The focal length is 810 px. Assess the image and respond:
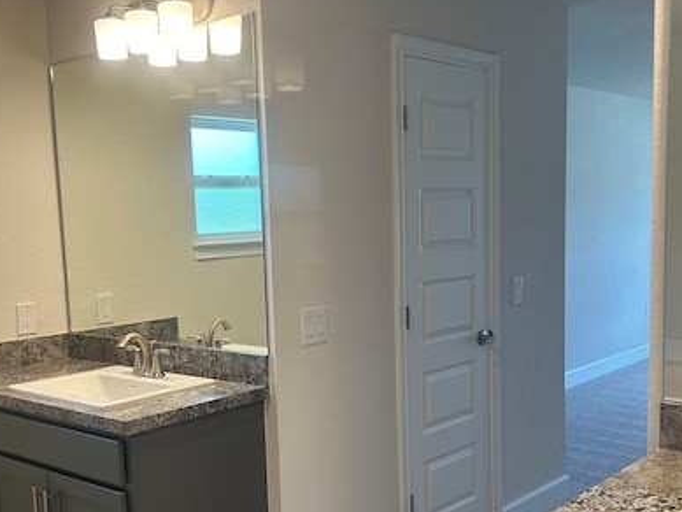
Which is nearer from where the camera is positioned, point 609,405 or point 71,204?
point 71,204

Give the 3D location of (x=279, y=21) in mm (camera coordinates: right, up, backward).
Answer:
(-187, 702, -2489)

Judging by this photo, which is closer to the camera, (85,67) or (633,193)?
(85,67)

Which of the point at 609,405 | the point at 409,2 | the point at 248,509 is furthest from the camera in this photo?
the point at 609,405

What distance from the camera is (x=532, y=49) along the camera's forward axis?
3612mm

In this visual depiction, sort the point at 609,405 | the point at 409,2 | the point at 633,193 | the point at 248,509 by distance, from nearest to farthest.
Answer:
the point at 248,509 → the point at 409,2 → the point at 609,405 → the point at 633,193

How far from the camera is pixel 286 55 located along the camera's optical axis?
251 cm

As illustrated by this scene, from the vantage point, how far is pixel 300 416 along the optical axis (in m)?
2.57

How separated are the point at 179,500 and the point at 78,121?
1.54m

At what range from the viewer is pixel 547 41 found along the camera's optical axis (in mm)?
3718

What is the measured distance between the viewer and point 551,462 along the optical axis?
3.84 meters

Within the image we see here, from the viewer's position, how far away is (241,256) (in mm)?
2600

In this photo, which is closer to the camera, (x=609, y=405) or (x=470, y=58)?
(x=470, y=58)

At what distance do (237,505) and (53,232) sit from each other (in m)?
1.35

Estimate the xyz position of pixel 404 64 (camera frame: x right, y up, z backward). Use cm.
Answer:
(22, 68, -294)

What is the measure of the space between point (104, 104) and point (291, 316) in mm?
1137

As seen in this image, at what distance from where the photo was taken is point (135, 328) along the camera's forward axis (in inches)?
119

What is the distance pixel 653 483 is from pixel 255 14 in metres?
1.69

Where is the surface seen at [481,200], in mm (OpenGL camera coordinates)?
(567, 220, -3329)

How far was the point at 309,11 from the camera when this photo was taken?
2.59 metres

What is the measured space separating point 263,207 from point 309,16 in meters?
0.62

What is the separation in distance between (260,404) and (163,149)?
100cm

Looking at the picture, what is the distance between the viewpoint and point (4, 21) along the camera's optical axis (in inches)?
118
